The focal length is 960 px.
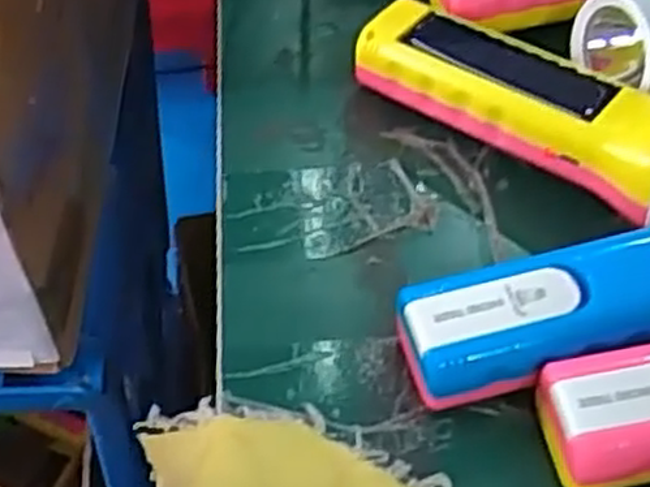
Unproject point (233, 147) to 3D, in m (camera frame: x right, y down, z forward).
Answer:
(-0.040, -0.042, 0.424)

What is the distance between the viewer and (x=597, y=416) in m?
0.304

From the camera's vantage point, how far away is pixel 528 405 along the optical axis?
1.122ft

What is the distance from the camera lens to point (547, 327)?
12.81 inches

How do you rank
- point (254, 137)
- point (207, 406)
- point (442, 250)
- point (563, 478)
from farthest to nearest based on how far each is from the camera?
point (254, 137), point (442, 250), point (207, 406), point (563, 478)

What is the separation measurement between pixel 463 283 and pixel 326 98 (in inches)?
5.50

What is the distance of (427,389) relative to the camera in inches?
12.78

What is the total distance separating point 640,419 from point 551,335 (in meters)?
0.040

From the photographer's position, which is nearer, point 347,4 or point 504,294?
point 504,294

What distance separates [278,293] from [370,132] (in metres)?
0.096

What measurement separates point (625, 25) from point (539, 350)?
0.555 feet

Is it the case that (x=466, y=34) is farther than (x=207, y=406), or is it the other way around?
(x=466, y=34)

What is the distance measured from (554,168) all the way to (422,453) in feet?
0.440

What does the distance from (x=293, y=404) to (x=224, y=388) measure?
1.00 inches

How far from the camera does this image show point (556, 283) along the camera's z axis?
13.03 inches

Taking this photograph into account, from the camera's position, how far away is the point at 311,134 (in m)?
0.428

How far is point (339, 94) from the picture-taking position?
0.443 m

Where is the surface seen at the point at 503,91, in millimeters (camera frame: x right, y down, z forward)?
(71, -61, 390)

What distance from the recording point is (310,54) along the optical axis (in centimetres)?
45.5

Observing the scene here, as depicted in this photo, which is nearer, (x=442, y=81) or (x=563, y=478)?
(x=563, y=478)

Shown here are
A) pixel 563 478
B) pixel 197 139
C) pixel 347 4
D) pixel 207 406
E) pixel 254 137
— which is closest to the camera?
pixel 563 478

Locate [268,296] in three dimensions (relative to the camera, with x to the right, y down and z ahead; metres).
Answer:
(-0.022, 0.020, 0.373)

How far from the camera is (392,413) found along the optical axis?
0.340 metres
